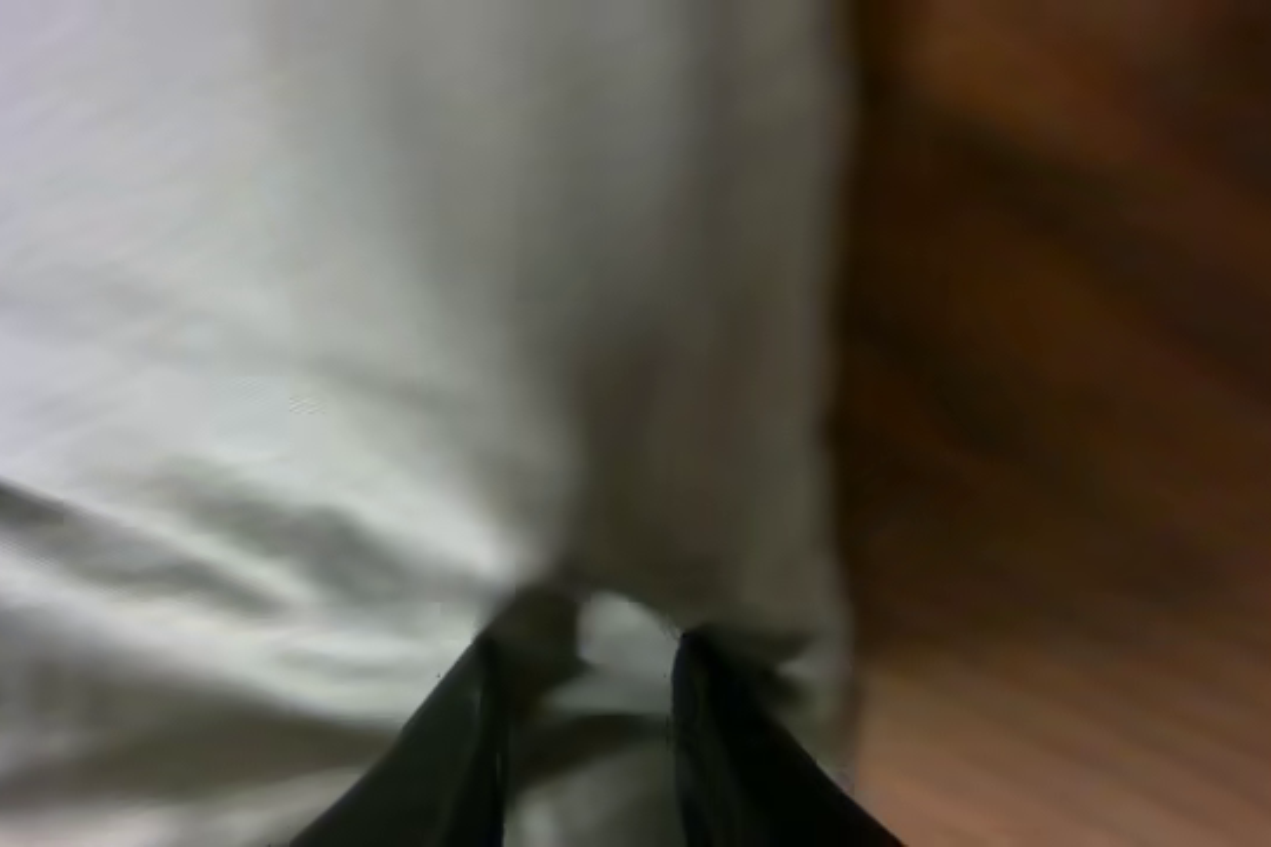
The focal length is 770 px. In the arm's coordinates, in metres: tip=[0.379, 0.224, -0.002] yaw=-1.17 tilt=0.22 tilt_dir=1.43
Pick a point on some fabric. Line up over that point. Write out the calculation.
Fabric: pixel (333, 278)
Spot straight below the gripper: (591, 668)
Gap right in the image: about -0.030 m
Gap up in the image: about 0.050 m
Image right, in the arm's axes = (cos(yaw), sin(yaw)) = (cos(-1.17), sin(-1.17)) = (0.390, -0.921)
Image up, in the arm's axes = (-sin(yaw), cos(yaw)) = (0.921, 0.390)
Move = gap right * image right + gap up * image up = -0.030 * (0.390, -0.921) + 0.050 * (0.921, 0.390) = (0.034, 0.047) m
Goal = tip + move = (0.379, 0.224) + (0.034, 0.047) = (0.413, 0.271) m
Length of the move = sqrt(0.034^2 + 0.047^2) = 0.058 m
Lined up to begin with (within 0.02 m)? 0.058 >= 0.02, so no
